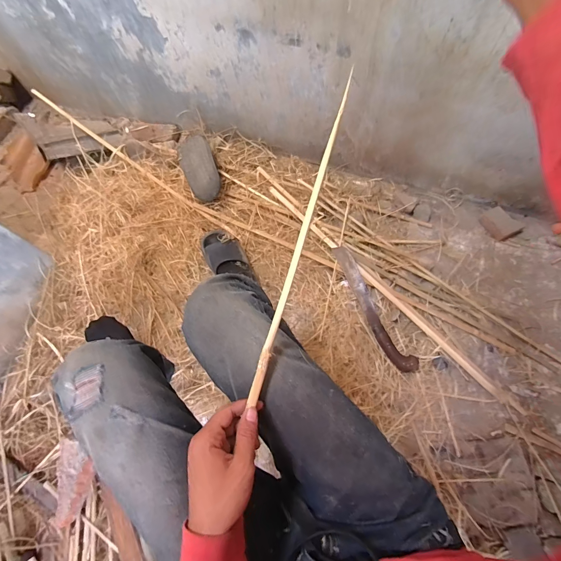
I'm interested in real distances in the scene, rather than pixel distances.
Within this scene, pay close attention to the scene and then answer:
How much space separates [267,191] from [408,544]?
0.958m

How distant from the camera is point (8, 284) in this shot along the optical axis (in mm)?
817

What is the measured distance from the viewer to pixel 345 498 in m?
0.399

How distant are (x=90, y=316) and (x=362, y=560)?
868mm

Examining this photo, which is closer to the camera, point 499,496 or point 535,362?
point 499,496

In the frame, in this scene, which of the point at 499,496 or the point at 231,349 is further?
the point at 499,496

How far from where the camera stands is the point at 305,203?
104.7 cm

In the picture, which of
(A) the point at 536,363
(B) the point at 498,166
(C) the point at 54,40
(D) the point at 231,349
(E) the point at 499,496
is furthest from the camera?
(C) the point at 54,40

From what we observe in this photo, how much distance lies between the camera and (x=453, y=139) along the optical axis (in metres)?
0.909

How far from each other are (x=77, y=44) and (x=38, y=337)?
992 millimetres

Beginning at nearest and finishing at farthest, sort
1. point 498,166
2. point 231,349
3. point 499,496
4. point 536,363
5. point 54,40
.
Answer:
1. point 231,349
2. point 499,496
3. point 536,363
4. point 498,166
5. point 54,40

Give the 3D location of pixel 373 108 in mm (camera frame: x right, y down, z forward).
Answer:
(272, -504, 895)

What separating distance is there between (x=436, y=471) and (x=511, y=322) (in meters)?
0.468

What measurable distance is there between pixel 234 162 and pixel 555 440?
1.244 meters

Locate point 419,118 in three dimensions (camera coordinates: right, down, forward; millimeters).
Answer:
(408, -476, 898)

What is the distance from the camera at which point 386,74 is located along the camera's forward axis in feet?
2.649

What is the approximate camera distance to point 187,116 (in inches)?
45.59

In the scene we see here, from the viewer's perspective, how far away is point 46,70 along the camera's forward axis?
1.210 metres

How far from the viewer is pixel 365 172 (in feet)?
3.656

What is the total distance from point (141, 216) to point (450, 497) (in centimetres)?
114.9

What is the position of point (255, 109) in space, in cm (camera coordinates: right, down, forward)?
(-8.7, -58.6, 104.4)

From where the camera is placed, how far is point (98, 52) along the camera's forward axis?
1.058 metres

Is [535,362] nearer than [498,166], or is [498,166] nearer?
[535,362]
